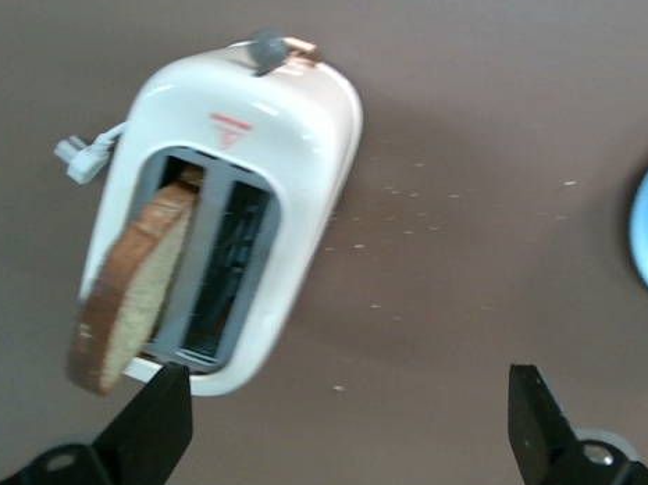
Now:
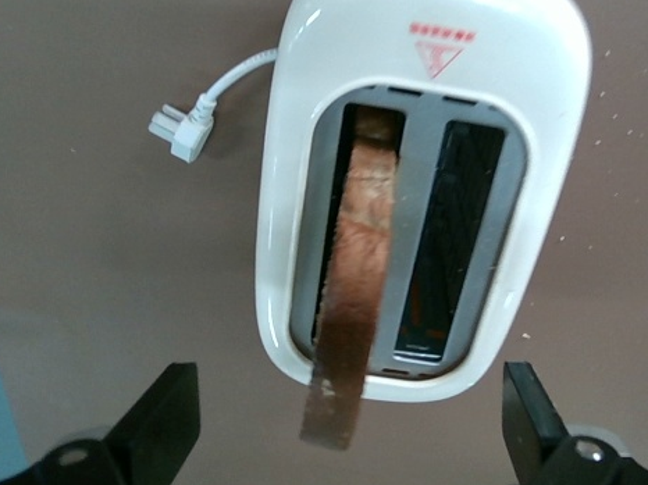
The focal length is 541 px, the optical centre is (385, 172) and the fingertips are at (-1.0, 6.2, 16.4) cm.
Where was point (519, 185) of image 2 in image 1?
[274, 233]
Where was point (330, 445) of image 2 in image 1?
[85, 382]
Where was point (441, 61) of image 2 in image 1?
[228, 140]
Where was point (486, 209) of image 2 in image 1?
[253, 247]
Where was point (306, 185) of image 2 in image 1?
[129, 205]
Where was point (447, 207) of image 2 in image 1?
[235, 244]
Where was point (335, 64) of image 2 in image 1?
[160, 128]
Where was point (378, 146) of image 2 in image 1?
[187, 189]
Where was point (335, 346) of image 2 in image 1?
[94, 301]
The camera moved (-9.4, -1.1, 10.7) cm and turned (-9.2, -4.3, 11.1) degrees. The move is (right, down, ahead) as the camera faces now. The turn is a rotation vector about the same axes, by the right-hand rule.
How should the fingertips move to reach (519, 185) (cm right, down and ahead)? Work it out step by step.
Match in image 1: (274, 233)
Lens distortion: small
Corrected for the turn = (274, 233) rotated by (9.2, 4.3, -11.1) degrees = (321, 162)
Disparity in x = 321 - 519 = -198 px
Pixels from centre = 321 - 385 = -64 px
Depth = (focal length * move right - pixels from centre * move ahead) / disparity = (541 * (-9.4) - (-64) * 10.7) / (-198) = (-5085.4 - (-684.8)) / (-198) = -4400.6 / (-198) = 22.2 cm
Right of the camera = (x - centre x) * depth / focal length = (519 - 385) * 22.2 / 541 = 5.5 cm
Down from the camera = (y - centre y) * depth / focal length = (185 - 172) * 22.2 / 541 = 0.5 cm
Offset = (right, down, depth) - fingertips = (5.5, 0.5, 22.2) - (-1.0, 6.2, 16.4) = (6.5, -5.7, 5.8) cm
Between the fingers? no
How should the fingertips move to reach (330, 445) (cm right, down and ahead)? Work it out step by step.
Match in image 1: (85, 382)
Lens distortion: small
Corrected for the turn = (85, 382) rotated by (9.2, 4.3, -11.1) degrees = (183, 327)
Disparity in x = 183 - 330 = -147 px
Pixels from centre = 183 - 385 = -202 px
Depth = (focal length * move right - pixels from centre * move ahead) / disparity = (541 * (-9.4) - (-202) * 10.7) / (-147) = (-5085.4 - (-2161.4)) / (-147) = -2924 / (-147) = 19.9 cm
Right of the camera = (x - centre x) * depth / focal length = (330 - 385) * 19.9 / 541 = -2.0 cm
Down from the camera = (y - centre y) * depth / focal length = (445 - 172) * 19.9 / 541 = 10.0 cm
Offset = (right, down, depth) - fingertips = (-2.0, 10.0, 19.9) - (-1.0, 6.2, 16.4) = (-1.0, 3.8, 3.5) cm
Between the fingers? no
